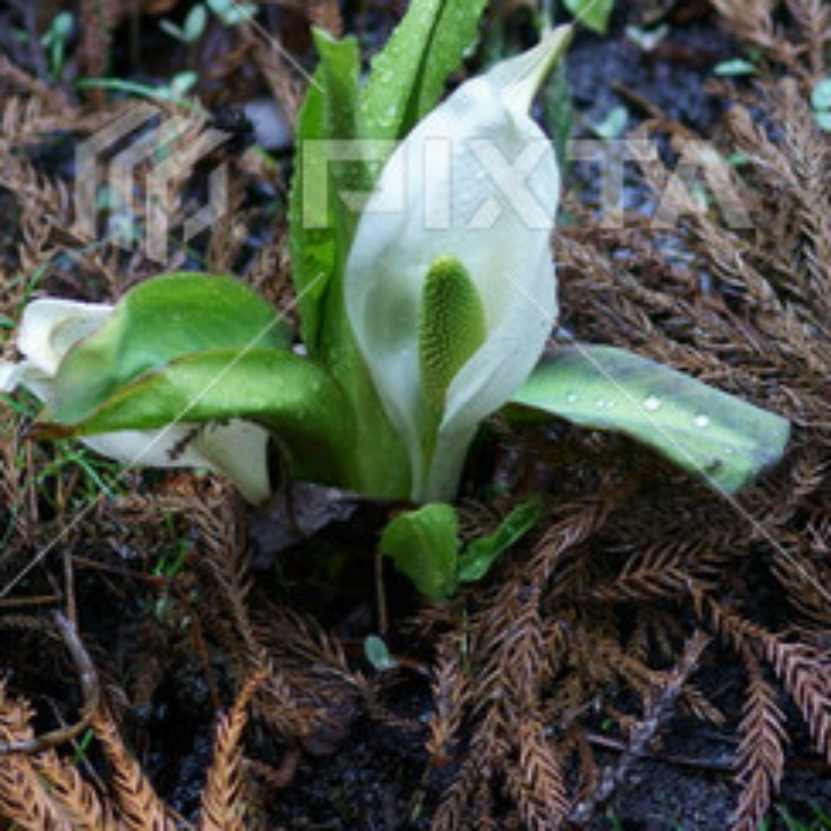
A ruler laid along the broad green leaf @ [328, 257] would read about 17.0 cm.
The camera depth at the broad green leaf @ [328, 257] is 96.6 cm.
